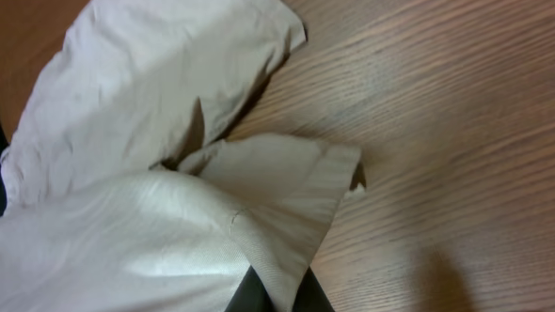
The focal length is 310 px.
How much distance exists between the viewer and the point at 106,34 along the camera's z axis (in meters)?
0.435

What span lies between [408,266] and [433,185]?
100mm

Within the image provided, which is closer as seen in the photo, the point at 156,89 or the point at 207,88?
the point at 207,88

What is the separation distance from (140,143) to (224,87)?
0.148m

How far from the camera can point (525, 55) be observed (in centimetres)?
28.6

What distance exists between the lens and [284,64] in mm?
366

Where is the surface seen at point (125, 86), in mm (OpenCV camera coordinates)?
(-214, -97, 430)

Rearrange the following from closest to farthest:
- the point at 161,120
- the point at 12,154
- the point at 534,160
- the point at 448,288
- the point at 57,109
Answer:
the point at 534,160
the point at 448,288
the point at 161,120
the point at 57,109
the point at 12,154

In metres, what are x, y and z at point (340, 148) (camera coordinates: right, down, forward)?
(0.072, -0.008, 0.351)

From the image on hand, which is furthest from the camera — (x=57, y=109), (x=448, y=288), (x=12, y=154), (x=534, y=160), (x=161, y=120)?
(x=12, y=154)

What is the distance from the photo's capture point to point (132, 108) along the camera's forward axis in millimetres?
426

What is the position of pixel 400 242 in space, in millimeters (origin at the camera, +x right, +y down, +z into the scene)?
(142, 101, 350)

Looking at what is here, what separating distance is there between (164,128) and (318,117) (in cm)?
20.4

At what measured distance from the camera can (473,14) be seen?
0.969 feet

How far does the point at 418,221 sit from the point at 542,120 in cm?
15.3

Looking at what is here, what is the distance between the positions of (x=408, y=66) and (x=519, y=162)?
14.6cm

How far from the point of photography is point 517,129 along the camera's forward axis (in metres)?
0.296

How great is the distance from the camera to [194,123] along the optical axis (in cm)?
39.3

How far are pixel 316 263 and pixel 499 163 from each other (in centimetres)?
23.3

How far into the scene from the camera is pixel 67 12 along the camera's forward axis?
0.471m

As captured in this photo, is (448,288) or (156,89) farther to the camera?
(156,89)

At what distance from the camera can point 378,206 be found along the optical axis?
1.155 ft

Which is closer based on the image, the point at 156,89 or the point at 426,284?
the point at 426,284
